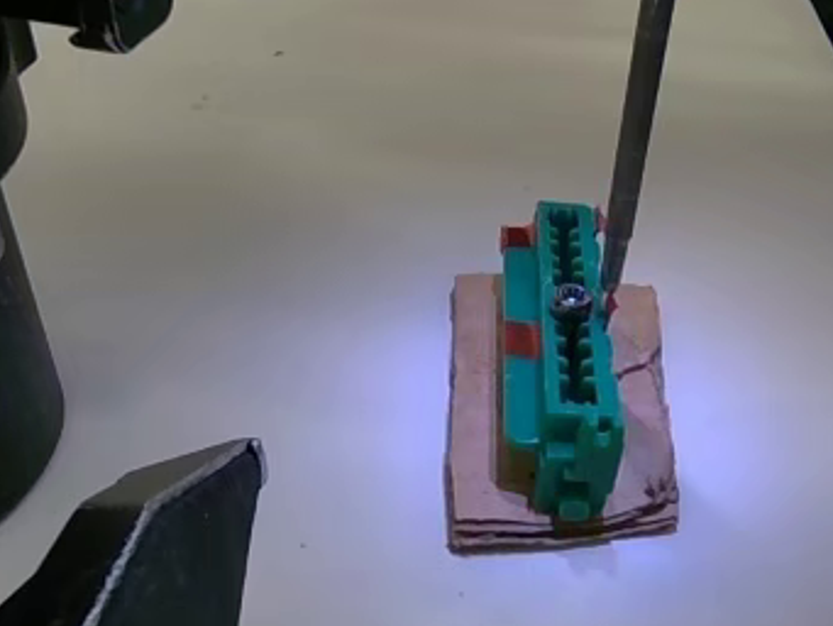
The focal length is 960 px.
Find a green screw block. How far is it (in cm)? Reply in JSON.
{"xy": [560, 407], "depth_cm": 10.2}
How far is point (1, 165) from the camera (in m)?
0.087
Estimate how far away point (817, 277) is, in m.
0.152
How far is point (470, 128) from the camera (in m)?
0.180
